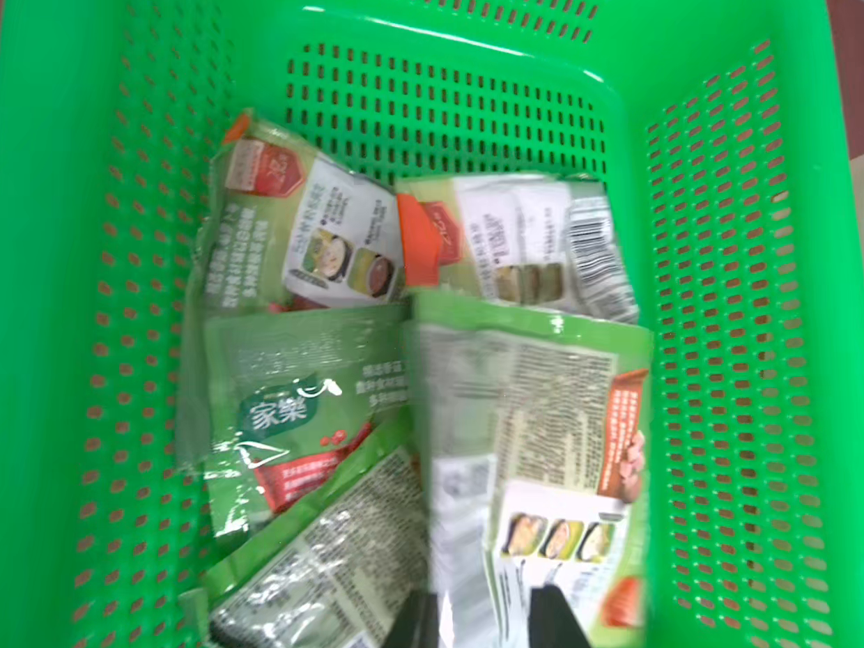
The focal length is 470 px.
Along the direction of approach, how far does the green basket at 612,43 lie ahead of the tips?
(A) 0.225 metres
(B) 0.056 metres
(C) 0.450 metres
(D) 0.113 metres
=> A
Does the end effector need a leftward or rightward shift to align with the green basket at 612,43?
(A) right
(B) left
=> A
